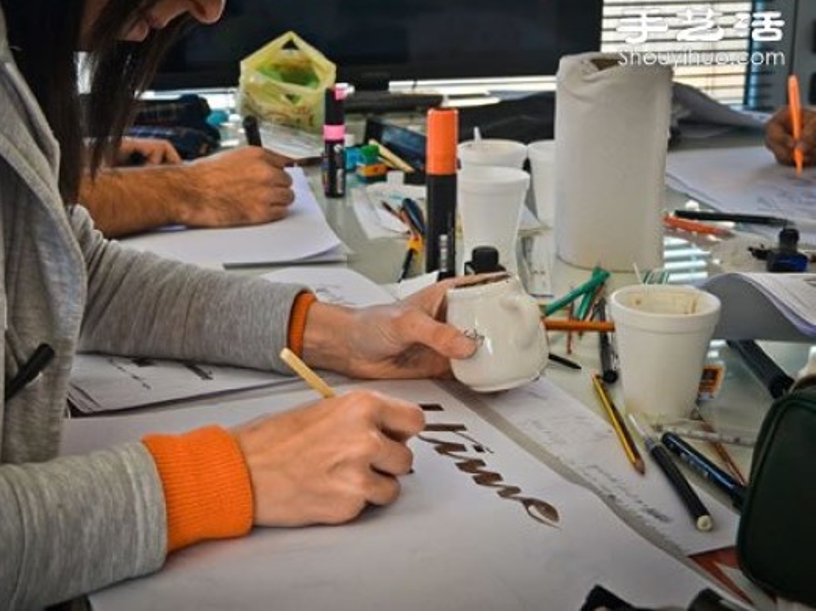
| gripper opening for the white paper cup @ (662, 346) | 0.2 feet |
| estimated width of the orange highlighter marker @ (441, 191) | 0.1 feet |
| length (the white paper cup @ (662, 346)) | 0.3 feet |
| the paper towel roll camera range | 5.1 feet |
